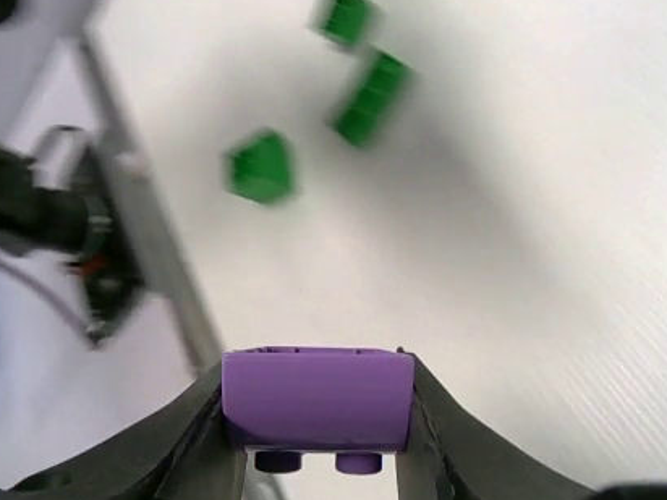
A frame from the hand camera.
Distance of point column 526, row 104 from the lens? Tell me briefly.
The depth of point column 526, row 104 is 36.7 cm.

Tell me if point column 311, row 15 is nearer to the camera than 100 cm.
yes

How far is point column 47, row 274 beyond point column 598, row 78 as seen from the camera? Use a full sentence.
Depth-wise, point column 47, row 274 exceeds point column 598, row 78 by 40.6 cm.

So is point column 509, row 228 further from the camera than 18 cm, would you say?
yes

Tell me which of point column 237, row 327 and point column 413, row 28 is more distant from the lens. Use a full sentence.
Between point column 237, row 327 and point column 413, row 28, the one lying at greater depth is point column 237, row 327.

